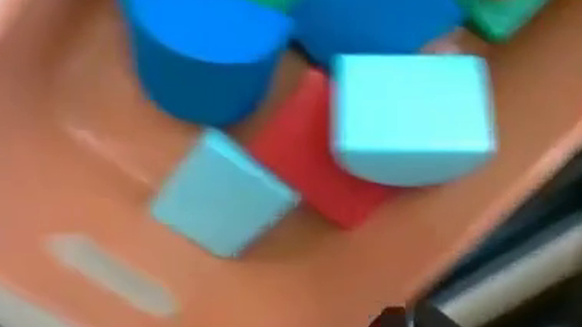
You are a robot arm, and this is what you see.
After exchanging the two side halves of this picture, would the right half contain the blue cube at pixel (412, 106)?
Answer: no
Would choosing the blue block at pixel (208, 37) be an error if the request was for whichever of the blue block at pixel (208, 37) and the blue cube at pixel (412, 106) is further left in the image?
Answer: no
